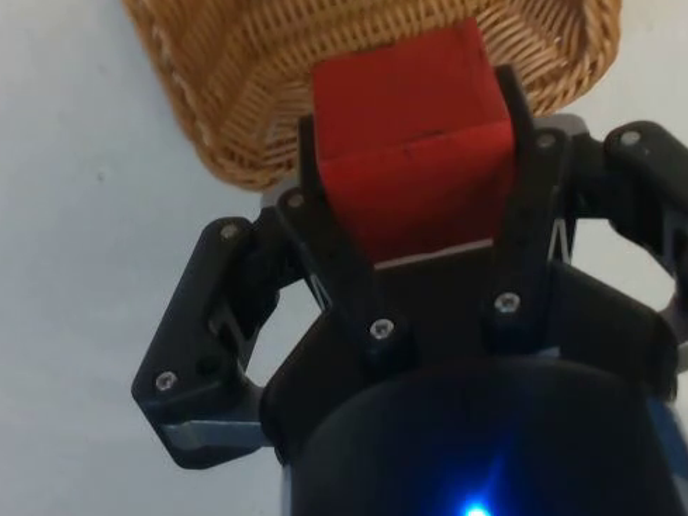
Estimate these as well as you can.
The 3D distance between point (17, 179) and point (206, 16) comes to 6.4 inches.
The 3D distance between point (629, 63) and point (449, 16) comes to 4.2 inches.
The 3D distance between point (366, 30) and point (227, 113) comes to 3.1 inches.
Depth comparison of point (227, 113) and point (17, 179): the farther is point (17, 179).
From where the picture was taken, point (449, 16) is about 16.2 inches away.
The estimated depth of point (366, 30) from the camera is 16.3 inches.
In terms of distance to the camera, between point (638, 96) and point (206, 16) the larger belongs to point (638, 96).
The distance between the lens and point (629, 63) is 17.8 inches.
